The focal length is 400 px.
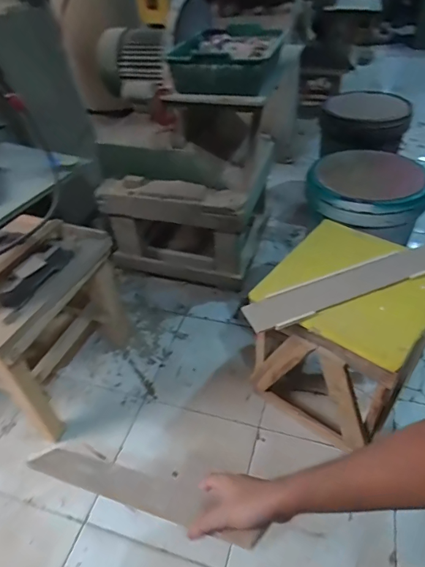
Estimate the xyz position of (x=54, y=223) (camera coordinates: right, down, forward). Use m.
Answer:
(-0.360, -0.136, 0.905)

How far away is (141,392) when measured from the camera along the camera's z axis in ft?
3.451

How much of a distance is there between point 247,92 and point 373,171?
0.518 m

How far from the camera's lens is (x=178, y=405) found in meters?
1.022

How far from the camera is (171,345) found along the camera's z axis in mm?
1163

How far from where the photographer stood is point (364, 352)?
2.198 feet

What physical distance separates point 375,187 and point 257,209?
0.427 m

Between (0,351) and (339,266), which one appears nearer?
(0,351)

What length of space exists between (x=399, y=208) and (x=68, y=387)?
0.960 meters

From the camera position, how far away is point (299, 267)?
31.27 inches

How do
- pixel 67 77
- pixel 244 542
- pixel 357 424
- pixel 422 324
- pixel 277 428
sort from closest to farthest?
pixel 244 542 < pixel 422 324 < pixel 357 424 < pixel 277 428 < pixel 67 77

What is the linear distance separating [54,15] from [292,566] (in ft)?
8.711

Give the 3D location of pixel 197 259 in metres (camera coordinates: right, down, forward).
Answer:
(-0.048, -0.078, 1.286)

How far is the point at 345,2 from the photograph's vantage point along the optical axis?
224.2cm

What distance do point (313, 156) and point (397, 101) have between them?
22.88 inches

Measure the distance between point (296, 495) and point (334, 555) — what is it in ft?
1.397

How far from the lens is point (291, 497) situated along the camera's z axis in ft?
1.496

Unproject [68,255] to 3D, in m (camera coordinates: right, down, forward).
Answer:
(-0.315, -0.061, 0.869)

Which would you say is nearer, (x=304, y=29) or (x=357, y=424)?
(x=357, y=424)

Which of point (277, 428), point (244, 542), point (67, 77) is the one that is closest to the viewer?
point (244, 542)

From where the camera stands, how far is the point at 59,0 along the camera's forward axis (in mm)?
2111

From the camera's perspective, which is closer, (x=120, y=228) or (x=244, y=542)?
(x=244, y=542)

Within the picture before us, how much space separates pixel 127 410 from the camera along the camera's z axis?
1020mm
